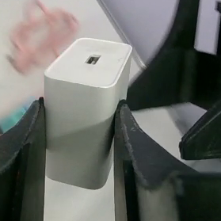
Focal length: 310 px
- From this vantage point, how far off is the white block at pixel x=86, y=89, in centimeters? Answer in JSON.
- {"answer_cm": 12.3}
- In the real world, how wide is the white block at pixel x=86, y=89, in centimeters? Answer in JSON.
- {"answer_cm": 2.9}
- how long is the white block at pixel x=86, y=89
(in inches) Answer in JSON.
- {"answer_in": 2.8}
